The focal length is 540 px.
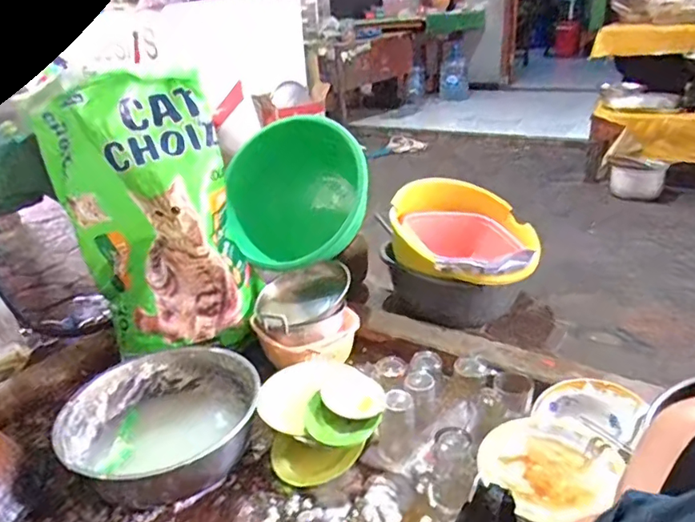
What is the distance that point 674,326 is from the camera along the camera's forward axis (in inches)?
57.01

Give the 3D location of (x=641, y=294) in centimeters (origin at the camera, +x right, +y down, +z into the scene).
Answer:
(89.0, 10.1, 162.3)

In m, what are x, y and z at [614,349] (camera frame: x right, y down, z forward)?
(0.705, 0.233, 1.415)

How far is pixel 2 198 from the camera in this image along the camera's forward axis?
1184 millimetres

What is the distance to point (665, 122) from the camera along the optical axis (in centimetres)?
235.6

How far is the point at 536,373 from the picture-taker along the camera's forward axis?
3.855 feet

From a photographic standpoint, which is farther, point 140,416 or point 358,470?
point 140,416

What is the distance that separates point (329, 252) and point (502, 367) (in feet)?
2.143

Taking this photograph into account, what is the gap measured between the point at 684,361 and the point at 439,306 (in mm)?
647

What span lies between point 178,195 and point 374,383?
22.64 inches

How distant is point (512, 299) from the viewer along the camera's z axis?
160.7cm

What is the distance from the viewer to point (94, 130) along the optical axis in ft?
3.598

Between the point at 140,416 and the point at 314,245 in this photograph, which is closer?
the point at 140,416

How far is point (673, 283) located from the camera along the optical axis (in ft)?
5.545

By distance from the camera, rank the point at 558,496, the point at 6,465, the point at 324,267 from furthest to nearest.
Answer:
1. the point at 324,267
2. the point at 6,465
3. the point at 558,496

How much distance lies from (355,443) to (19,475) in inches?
23.30

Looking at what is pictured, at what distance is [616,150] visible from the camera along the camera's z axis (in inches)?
100.96

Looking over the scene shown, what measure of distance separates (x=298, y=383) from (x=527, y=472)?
0.472 meters

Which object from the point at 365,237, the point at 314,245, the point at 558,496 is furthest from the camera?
the point at 314,245

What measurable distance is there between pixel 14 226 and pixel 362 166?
181.7 centimetres

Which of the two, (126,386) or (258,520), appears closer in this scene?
(258,520)

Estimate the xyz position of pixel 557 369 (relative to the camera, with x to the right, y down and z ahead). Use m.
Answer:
(0.457, 0.236, 1.166)

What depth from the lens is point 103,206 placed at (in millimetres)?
1191
